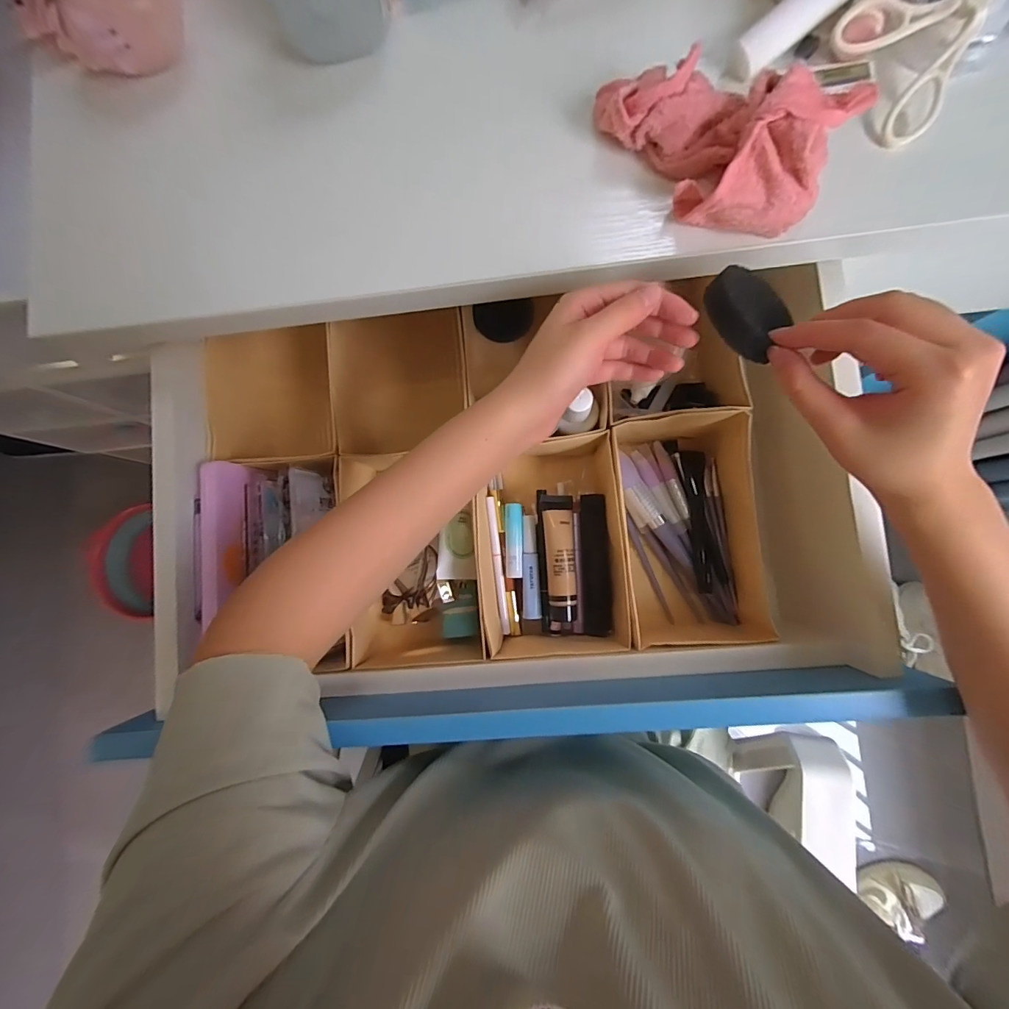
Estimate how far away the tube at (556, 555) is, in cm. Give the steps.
Edge pixels: (556, 496), (563, 633)
True size: about 12.3 cm
Size in the image = sqrt((563 - 556)^2 + (633 - 496)^2) = 137 px
Focal length: about 430 px
Depth = focal length * true size / size in the image = 430 * 12.3 / 137 = 38.6 cm
